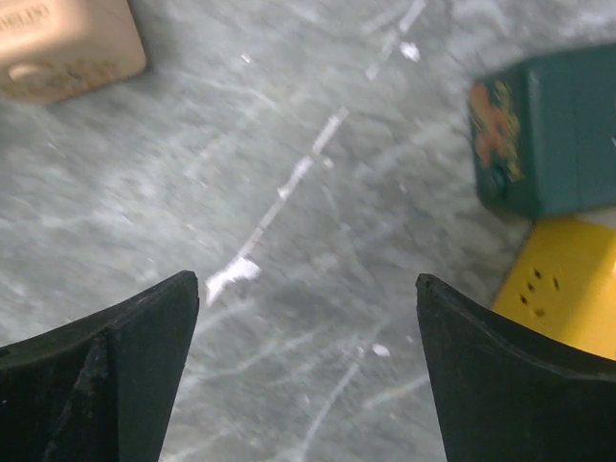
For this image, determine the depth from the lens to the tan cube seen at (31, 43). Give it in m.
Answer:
0.132 meters
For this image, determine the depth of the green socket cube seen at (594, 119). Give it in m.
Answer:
0.131 meters
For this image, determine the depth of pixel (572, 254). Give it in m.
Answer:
0.159 meters
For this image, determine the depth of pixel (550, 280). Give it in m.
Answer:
0.166 meters
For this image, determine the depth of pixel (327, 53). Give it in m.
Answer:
0.184 meters
